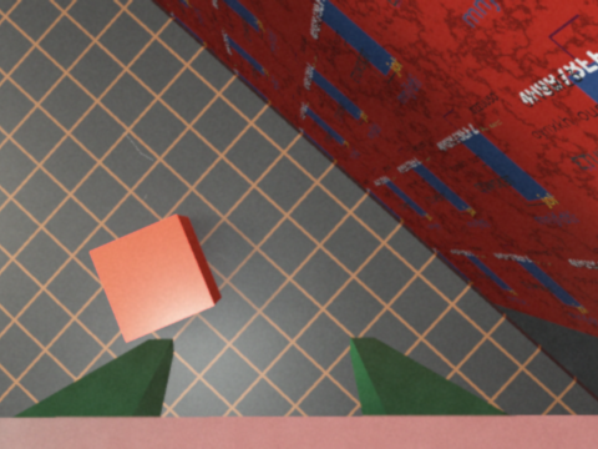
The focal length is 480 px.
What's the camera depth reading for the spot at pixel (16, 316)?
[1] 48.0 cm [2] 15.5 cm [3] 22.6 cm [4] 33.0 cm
[3]
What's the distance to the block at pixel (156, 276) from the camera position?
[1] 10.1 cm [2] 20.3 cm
[2]
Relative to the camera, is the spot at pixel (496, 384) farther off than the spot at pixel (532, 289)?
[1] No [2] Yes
[1]
